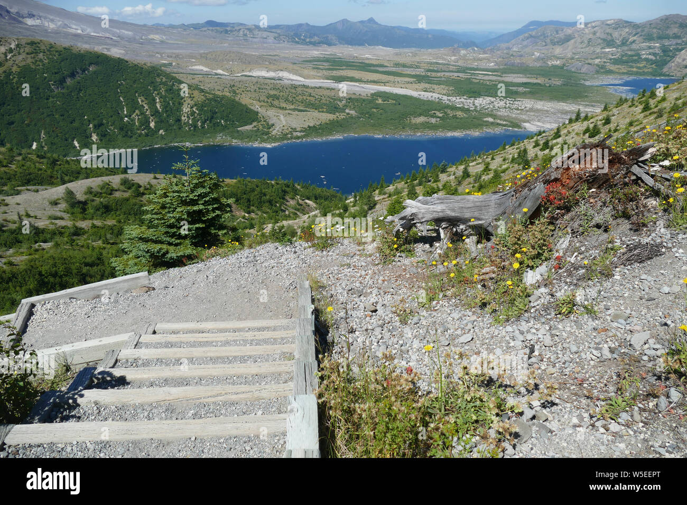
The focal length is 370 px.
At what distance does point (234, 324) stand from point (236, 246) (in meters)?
5.97

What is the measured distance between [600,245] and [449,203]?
3.13 metres

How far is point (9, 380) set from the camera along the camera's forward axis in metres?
4.41

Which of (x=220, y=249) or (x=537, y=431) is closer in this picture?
(x=537, y=431)

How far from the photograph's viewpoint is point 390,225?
33.6 ft

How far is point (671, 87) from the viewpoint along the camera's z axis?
85.0 feet

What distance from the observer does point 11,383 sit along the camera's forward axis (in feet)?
14.3

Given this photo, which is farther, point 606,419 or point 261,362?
point 261,362

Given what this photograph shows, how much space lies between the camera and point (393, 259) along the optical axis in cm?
922

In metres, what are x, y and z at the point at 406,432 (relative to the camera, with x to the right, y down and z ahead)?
(0.63, 1.79, 3.67)

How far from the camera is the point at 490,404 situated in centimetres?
398

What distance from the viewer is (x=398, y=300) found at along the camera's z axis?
739cm

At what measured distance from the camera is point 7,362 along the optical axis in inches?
237

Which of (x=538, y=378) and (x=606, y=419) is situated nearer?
(x=606, y=419)

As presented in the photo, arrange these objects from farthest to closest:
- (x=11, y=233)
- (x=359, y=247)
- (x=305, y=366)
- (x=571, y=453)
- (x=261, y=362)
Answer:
(x=11, y=233) > (x=359, y=247) > (x=261, y=362) > (x=305, y=366) > (x=571, y=453)

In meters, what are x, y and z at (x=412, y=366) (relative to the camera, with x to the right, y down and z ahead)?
(1.04, 1.71, 5.50)

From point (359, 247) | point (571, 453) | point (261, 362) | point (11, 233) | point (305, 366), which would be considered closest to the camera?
point (571, 453)

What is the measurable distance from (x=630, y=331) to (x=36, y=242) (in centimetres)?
4939

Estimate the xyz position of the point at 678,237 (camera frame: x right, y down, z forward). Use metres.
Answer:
(5.21, -0.23, 5.74)

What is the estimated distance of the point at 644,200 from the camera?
21.3 ft

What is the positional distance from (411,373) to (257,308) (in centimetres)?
454

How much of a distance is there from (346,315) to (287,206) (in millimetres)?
57269

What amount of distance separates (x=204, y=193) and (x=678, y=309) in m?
13.8
